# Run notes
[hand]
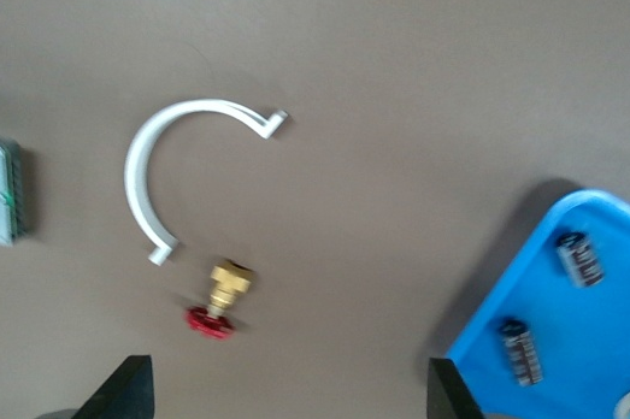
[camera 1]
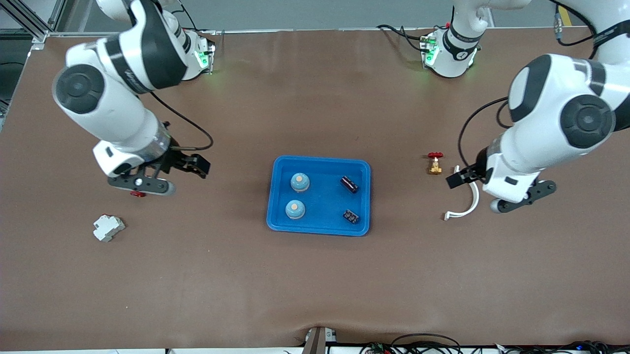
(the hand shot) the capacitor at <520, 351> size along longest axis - 2.8 inches
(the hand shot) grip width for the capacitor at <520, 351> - 1.1 inches
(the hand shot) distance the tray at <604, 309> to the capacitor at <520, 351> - 3.9 inches
